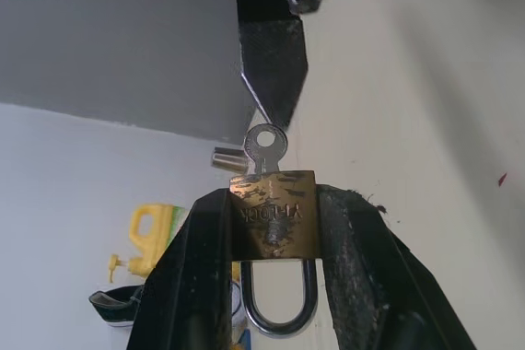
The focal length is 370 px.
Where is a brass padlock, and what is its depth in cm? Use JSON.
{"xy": [275, 204], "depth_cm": 9.3}
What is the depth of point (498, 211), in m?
0.165
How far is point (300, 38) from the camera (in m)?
0.118
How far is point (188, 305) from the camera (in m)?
0.061
